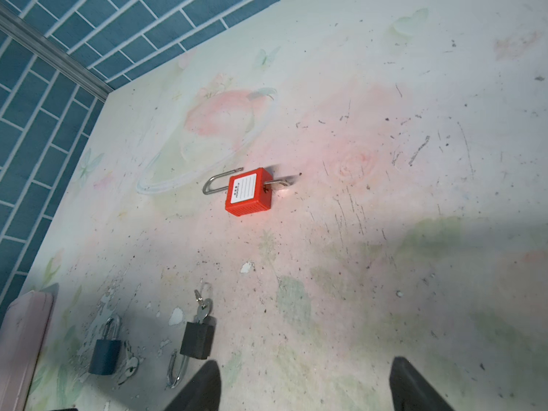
Prompt: Where would you grab the blue padlock, its left or right side, to pull it out toward the nearest side edge of the image?
Response: Left

Prompt: Splitting the image down the middle, would the left piece hold more or less of the blue padlock than the right piece?
Response: More

